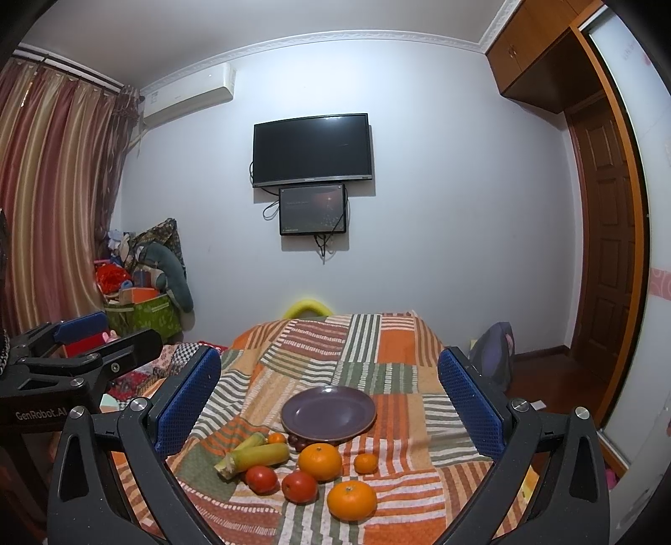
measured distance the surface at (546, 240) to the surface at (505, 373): 1.01 m.
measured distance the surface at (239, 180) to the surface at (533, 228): 2.05 m.
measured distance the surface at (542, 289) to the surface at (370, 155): 1.56 m.
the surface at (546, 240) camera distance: 1.37 m.
